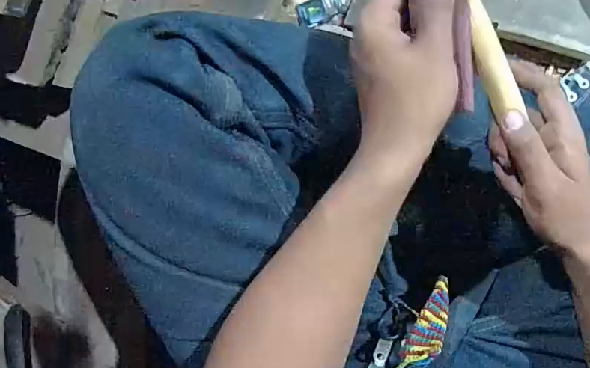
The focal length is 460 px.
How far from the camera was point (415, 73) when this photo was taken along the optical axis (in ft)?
0.844

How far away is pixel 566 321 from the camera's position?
1.086 feet

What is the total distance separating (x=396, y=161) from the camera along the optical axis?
0.268 meters

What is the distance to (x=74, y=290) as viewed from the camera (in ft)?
2.188

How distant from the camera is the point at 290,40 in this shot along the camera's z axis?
347 mm

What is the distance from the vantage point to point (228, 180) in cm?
30.8

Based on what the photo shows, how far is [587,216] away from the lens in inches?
10.26

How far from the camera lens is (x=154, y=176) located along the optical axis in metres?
0.303
